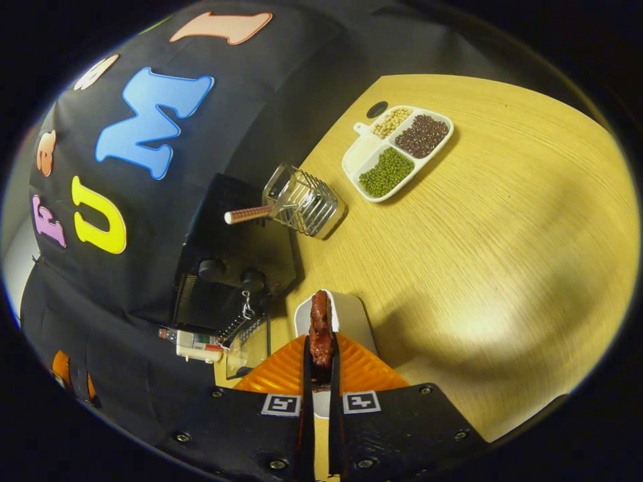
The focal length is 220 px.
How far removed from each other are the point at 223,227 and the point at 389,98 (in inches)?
15.38

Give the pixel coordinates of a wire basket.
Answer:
[303, 200]

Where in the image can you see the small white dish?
(336, 314)

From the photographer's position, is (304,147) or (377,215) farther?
(304,147)

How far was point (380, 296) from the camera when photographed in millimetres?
201

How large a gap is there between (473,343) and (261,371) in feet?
0.47

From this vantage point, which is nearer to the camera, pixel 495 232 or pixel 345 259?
pixel 495 232

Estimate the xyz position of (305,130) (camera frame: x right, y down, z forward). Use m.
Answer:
(-0.037, -0.308, 0.461)

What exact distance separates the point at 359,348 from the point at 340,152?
1.235 ft

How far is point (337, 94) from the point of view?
0.40 meters

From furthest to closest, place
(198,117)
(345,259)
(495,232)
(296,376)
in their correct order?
(198,117) > (345,259) > (495,232) > (296,376)

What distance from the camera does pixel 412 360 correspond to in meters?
0.14

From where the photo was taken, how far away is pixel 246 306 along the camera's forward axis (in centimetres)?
31.4

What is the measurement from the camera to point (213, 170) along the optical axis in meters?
0.48

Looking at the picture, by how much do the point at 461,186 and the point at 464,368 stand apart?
0.575ft

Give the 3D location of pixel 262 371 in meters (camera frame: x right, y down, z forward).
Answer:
(-0.028, 0.071, 0.082)

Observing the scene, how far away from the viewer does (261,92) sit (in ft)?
1.22

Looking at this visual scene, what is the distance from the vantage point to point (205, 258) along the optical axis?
0.837 feet

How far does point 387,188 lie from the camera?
231mm
